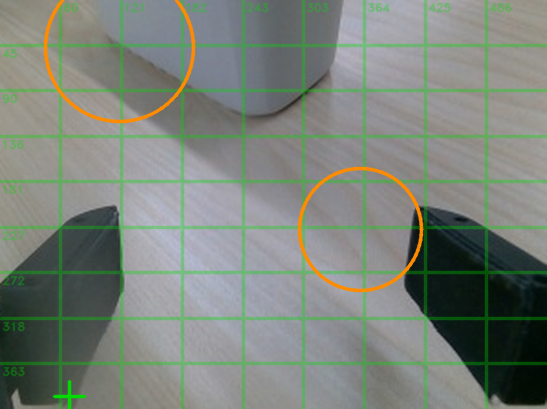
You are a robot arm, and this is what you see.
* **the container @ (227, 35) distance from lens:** 16 cm.
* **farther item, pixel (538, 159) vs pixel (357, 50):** Pixel (357, 50).
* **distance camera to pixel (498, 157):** 18 cm.
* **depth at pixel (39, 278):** 6 cm.
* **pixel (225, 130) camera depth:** 19 cm.
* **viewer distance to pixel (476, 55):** 22 cm.
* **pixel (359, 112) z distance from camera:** 20 cm.
